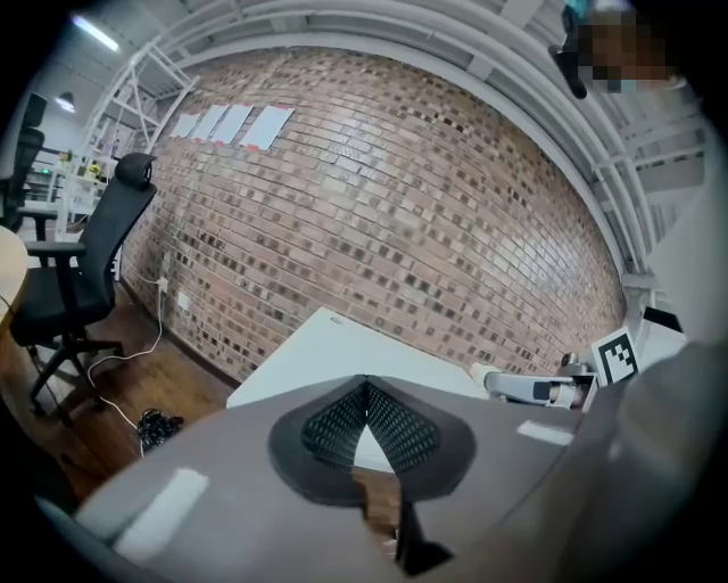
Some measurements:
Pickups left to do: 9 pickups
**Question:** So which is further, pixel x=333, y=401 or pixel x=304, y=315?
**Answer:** pixel x=304, y=315

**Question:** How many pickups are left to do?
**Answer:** There are 9 pickups left to do.

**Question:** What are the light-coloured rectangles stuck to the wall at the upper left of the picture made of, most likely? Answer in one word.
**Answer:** Paper

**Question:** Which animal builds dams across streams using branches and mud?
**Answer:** The beaver

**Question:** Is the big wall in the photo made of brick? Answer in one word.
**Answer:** Yes

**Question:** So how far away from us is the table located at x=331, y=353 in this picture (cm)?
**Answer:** 44.2

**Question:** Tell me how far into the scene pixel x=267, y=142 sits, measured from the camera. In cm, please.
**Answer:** 67.0

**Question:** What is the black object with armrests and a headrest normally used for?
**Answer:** It is normally used for sitting on, such as at a desk.

